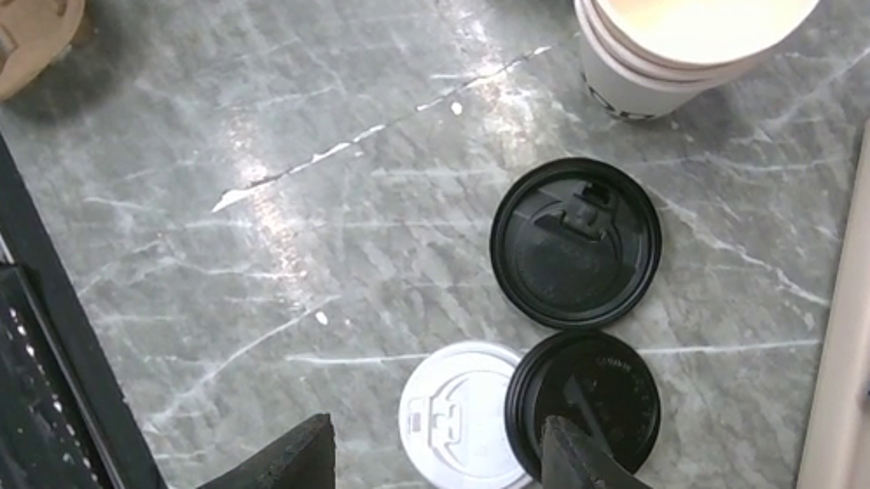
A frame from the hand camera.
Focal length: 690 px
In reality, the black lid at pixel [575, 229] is 9.1cm wide.
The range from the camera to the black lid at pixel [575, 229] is 38.1cm.
